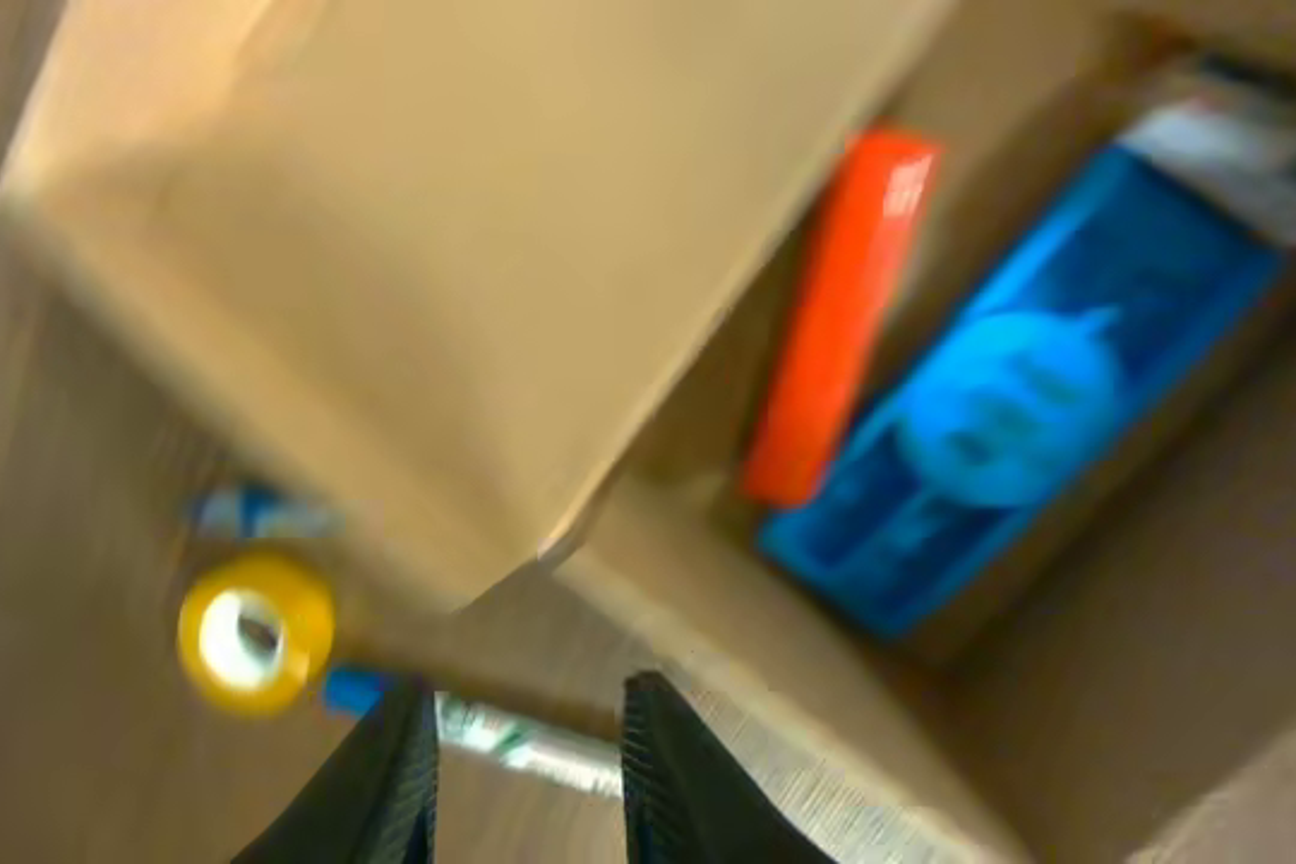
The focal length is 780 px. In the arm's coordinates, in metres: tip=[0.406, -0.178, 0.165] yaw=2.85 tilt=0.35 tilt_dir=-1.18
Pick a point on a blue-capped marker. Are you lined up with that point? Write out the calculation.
Blue-capped marker: at (534, 745)
Going straight down, the gripper lands at: (653, 444)
Offset right in the image: about -0.037 m
Offset up in the image: about -0.109 m
Image right, in the arm's axes = (cos(yaw), sin(yaw)) = (cos(2.85), sin(2.85)) = (-0.958, 0.287)
Image up, in the arm's axes = (-sin(yaw), cos(yaw)) = (-0.287, -0.958)
Move = offset right * image right + offset up * image up = -0.037 * (-0.958, 0.287) + (-0.109) * (-0.287, -0.958) = (0.067, 0.094) m
Target = tip + move = (0.406, -0.178) + (0.067, 0.094) = (0.473, -0.084) m
Distance to move = sqrt(0.067^2 + 0.094^2) = 0.115 m
Lined up (within 0.02 m)? 0.115 >= 0.02, so no
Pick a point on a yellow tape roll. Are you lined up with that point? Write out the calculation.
Yellow tape roll: at (255, 630)
Going straight down, the gripper lands at: (653, 444)
Offset right in the image: about -0.143 m
Offset up in the image: about -0.075 m
Image right, in the arm's axes = (cos(yaw), sin(yaw)) = (cos(2.85), sin(2.85)) = (-0.958, 0.287)
Image up, in the arm's axes = (-sin(yaw), cos(yaw)) = (-0.287, -0.958)
Move = offset right * image right + offset up * image up = -0.143 * (-0.958, 0.287) + (-0.075) * (-0.287, -0.958) = (0.159, 0.031) m
Target = tip + move = (0.406, -0.178) + (0.159, 0.031) = (0.565, -0.147) m
Distance to move = sqrt(0.159^2 + 0.031^2) = 0.162 m
Lined up (within 0.02 m)? 0.162 >= 0.02, so no
